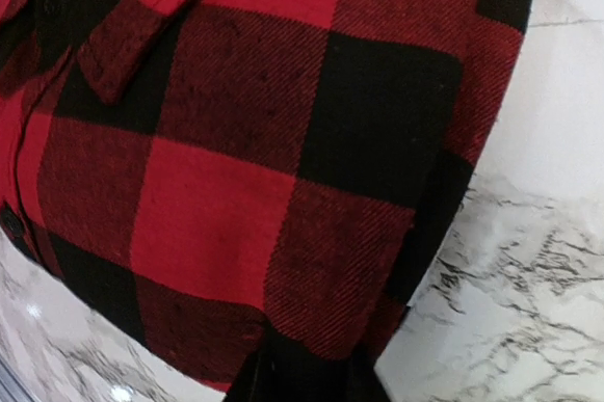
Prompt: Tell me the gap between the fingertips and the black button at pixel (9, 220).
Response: Around 11.2cm.

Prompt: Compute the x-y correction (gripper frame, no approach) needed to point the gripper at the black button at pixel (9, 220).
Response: 10.5cm left, then 3.1cm up.

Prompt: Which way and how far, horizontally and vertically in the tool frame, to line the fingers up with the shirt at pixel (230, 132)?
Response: 1.6cm left, then 6.3cm up.

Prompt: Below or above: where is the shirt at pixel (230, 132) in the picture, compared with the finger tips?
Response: Above.

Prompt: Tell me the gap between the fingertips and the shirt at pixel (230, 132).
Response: Around 6.7cm.

